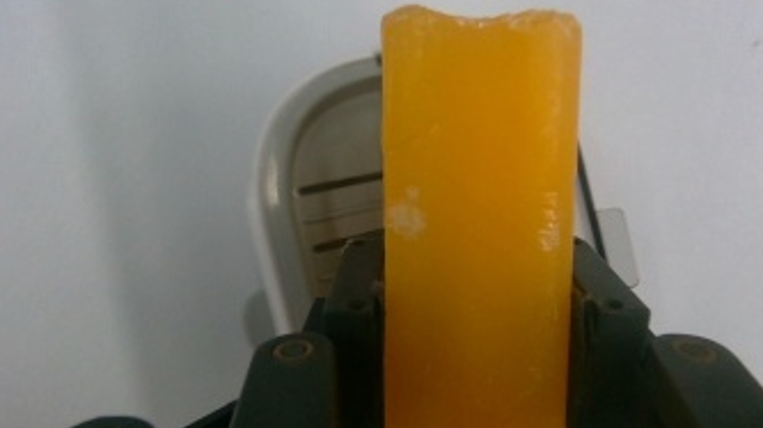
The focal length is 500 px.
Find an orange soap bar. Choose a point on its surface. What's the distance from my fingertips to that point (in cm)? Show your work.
Where the fingertips would meet: at (460, 271), depth ≈ 11.2 cm
Orange soap bar: at (480, 76), depth ≈ 7.1 cm
Ahead = object depth - fingertip depth = 7.1 - 11.2 = -4.1 cm
Right of the fingertips ≈ 0.0 cm
Down from the fingertips ≈ -3.0 cm
Total distance = sqrt(ahead^2 + right^2 + down^2) = sqrt((-4.1)^2 + 0.0^2 + (-3.0)^2) = 5.1 cm
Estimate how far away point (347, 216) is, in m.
0.115
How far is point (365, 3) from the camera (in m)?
0.175
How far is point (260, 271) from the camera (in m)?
0.173
